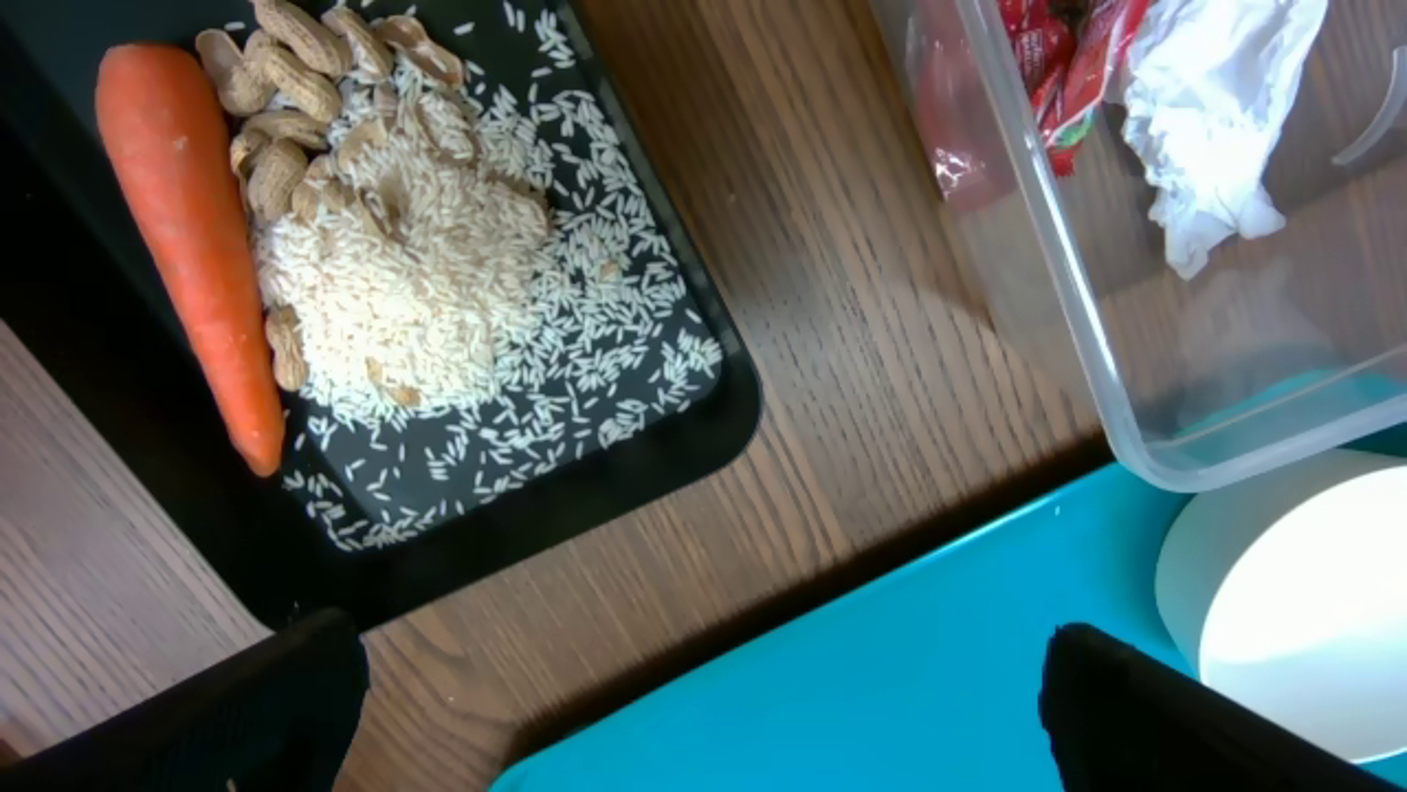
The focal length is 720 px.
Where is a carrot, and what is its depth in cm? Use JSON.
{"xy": [194, 243], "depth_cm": 21.1}
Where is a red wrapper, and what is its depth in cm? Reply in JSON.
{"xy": [1051, 67], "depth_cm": 20.8}
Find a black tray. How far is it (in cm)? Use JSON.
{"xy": [682, 408], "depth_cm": 25.9}
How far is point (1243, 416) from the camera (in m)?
0.189
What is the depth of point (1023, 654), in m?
0.298
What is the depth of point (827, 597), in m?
0.291
